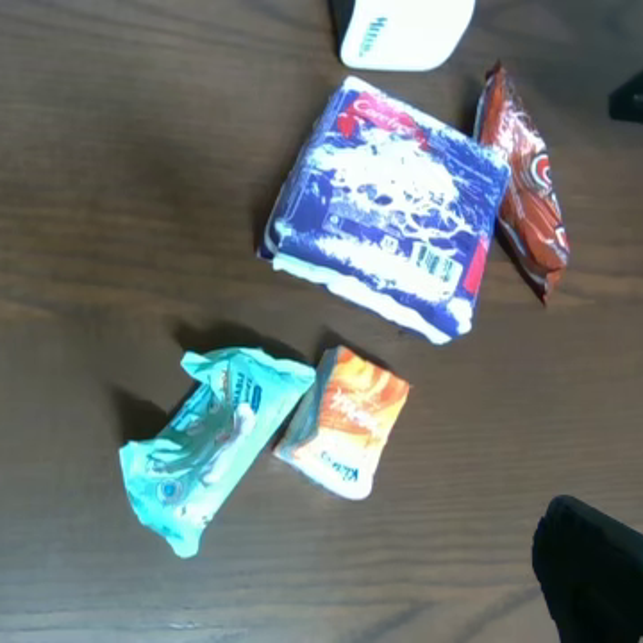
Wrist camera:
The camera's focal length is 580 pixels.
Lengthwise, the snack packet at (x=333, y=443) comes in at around 7.5 cm.
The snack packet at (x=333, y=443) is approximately 5.2 cm in width.
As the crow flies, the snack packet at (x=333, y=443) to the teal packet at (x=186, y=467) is 8.1 cm.
